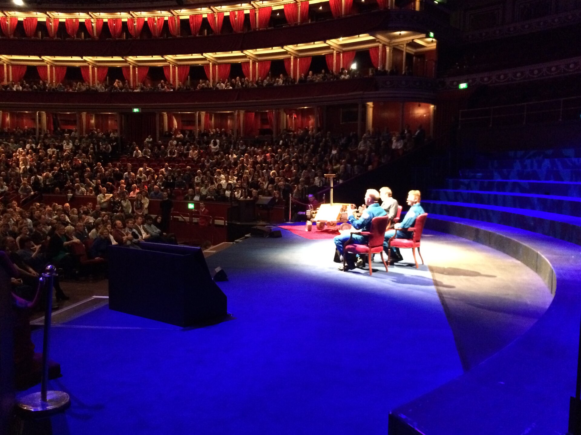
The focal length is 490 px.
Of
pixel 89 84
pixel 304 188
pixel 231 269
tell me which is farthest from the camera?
pixel 89 84

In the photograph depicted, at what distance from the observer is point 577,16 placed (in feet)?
60.3

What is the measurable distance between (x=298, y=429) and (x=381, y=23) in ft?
64.6

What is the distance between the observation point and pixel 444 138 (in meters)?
16.7

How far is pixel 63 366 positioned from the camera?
4.04m

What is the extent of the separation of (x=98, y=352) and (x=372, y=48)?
21661mm

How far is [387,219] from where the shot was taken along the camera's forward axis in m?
7.40

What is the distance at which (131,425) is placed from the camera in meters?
3.16

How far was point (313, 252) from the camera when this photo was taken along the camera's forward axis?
9430 millimetres

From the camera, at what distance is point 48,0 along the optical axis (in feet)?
91.8

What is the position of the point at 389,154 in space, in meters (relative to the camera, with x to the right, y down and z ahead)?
(3.19, -2.03, 15.93)

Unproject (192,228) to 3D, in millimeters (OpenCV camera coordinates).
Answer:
(-3028, 351, 15297)

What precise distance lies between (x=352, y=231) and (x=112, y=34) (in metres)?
26.2

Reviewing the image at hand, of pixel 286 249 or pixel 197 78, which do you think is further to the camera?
pixel 197 78

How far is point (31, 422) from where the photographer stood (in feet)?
9.71

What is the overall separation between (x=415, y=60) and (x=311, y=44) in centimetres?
507

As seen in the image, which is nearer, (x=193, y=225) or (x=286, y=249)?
(x=286, y=249)

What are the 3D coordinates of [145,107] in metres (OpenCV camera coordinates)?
(-7.75, -5.92, 26.48)

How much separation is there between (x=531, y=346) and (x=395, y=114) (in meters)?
20.9

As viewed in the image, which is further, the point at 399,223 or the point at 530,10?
the point at 530,10

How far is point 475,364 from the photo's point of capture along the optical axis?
4113 millimetres

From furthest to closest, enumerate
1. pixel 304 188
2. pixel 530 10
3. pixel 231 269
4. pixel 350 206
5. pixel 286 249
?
pixel 530 10 > pixel 304 188 > pixel 350 206 > pixel 286 249 > pixel 231 269

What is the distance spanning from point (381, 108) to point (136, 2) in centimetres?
1467
